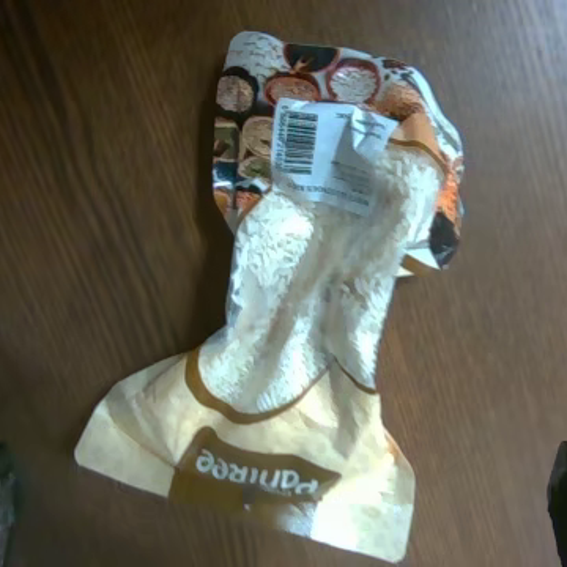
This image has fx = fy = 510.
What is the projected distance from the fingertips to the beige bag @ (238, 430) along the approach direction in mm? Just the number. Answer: 90
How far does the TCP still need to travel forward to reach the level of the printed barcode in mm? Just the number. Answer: 134
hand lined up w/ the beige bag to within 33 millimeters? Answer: No
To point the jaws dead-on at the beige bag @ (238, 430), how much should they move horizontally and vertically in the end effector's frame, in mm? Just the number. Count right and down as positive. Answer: -21, +69
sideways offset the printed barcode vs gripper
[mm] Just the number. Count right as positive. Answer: +3
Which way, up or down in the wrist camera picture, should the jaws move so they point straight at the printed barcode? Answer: up
